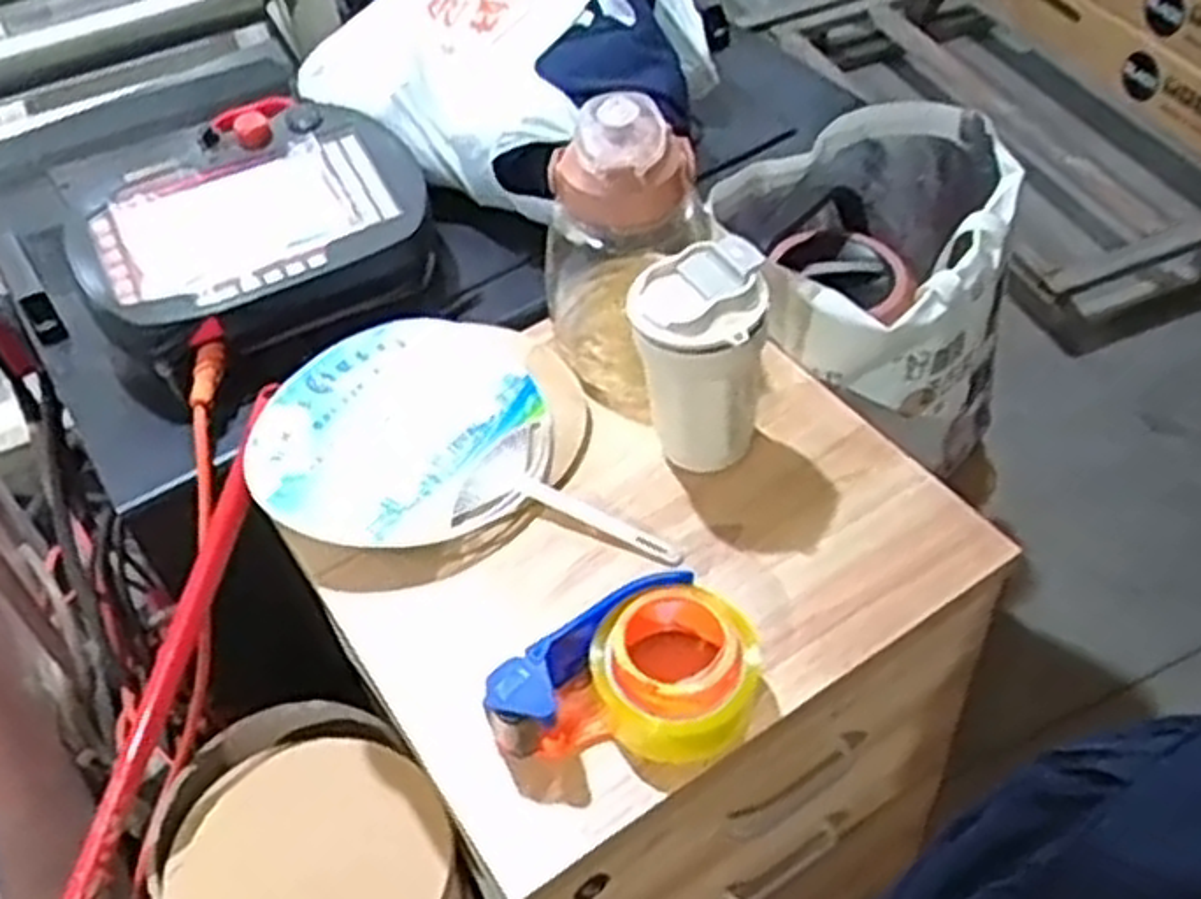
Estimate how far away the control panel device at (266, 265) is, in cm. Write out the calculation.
Opposite edges: (85, 296), (412, 158)
Physical span ≈ 29.3 cm
Apparent span = √((412 − 85)² + (296 − 158)²) = 355 px
Focal length ≈ 1130 px
Depth = focal length × physical span / apparent span = 1130 × 29.3 / 355 = 93.3 cm
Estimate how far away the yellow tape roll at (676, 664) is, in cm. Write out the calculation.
Opposite edges: (676, 584), (676, 764)
Physical span ≈ 10.8 cm
Apparent span = 764 − 584 = 180 px
Depth = focal length × physical span / apparent span = 1130 × 10.8 / 180 = 67.8 cm
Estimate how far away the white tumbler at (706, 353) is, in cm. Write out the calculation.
Opposite edges: (686, 247), (737, 462)
Physical span ≈ 15.0 cm
Apparent span = √((737 − 686)² + (462 − 247)²) = 221 px
Depth = focal length × physical span / apparent span = 1130 × 15.0 / 221 = 76.7 cm
